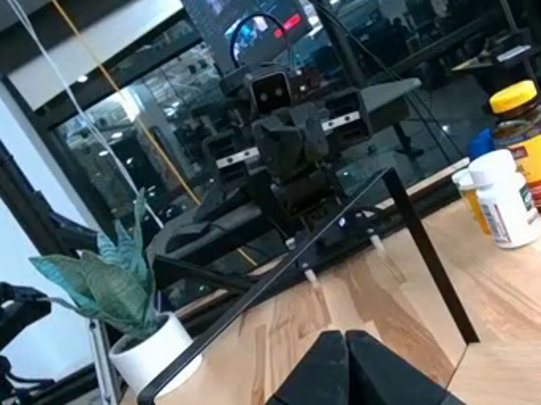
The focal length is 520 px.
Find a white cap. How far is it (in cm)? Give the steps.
Position in the image: (494, 165)
Endpoints: (473, 177), (512, 157)
Size in the image = √((512 - 473)² + (177 - 157)²) = 44 px
Physical size ≈ 4.2 cm
Distance = focal length · physical size / size in the image = 520 · 4.2 / 44 = 49.6 cm
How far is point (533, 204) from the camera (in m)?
0.53
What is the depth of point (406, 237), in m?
0.70
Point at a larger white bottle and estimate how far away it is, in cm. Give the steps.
Position in the image: (508, 208)
Endpoints: (487, 155), (523, 245)
Size in the image = √((523 - 487)² + (245 - 155)²) = 97 px
Physical size ≈ 9.9 cm
Distance = focal length · physical size / size in the image = 520 · 9.9 / 97 = 53.1 cm
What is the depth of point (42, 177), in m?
3.48
